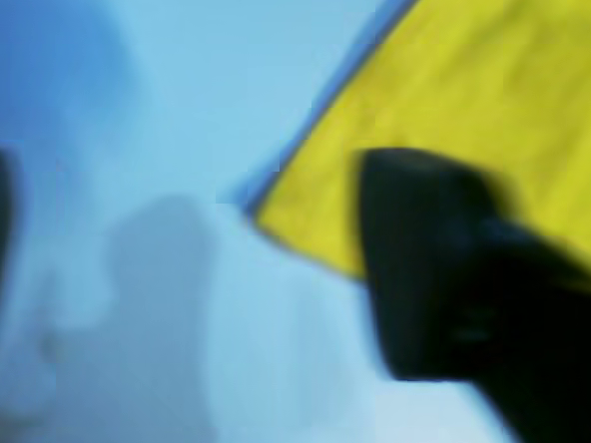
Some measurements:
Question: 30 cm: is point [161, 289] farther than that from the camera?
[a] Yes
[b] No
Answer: b

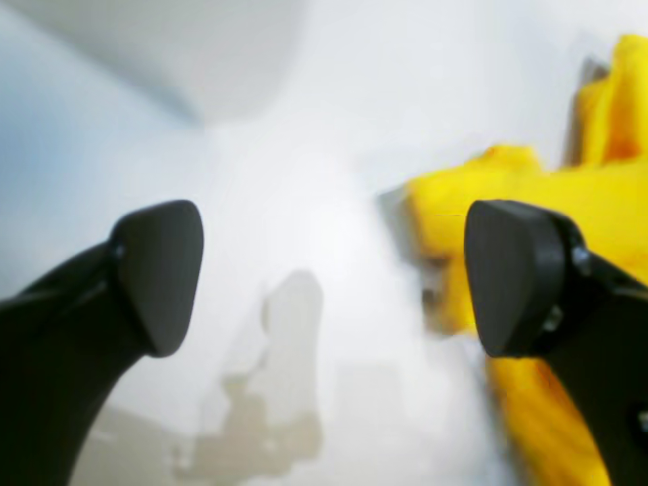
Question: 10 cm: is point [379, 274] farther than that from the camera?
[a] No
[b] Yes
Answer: b

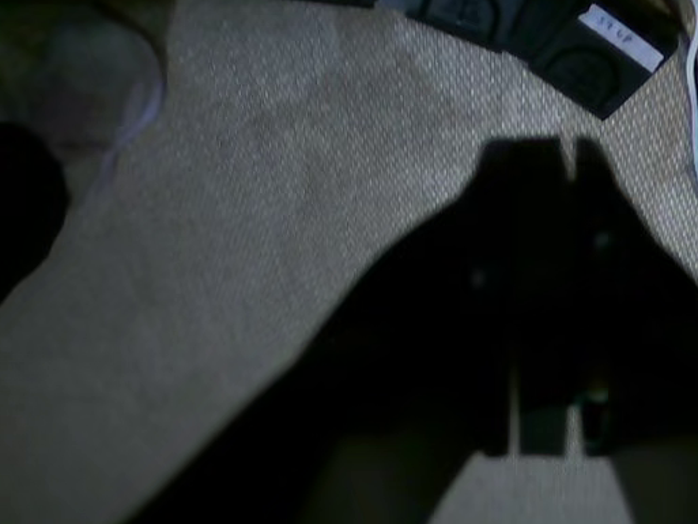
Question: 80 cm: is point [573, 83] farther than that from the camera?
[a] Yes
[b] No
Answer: b

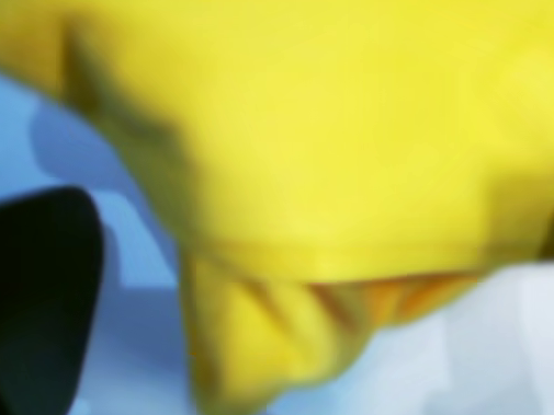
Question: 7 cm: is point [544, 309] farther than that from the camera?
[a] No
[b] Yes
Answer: b

